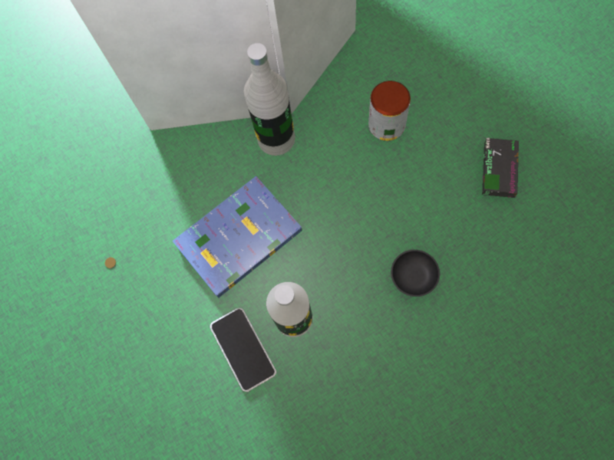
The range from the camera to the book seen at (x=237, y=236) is 4 feet.
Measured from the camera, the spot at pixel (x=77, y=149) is 4 feet away.
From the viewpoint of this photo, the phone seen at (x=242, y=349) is 4 feet away.
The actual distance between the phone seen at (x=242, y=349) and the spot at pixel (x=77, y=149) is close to 2 feet.
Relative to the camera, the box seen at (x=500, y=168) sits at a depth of 4 feet.
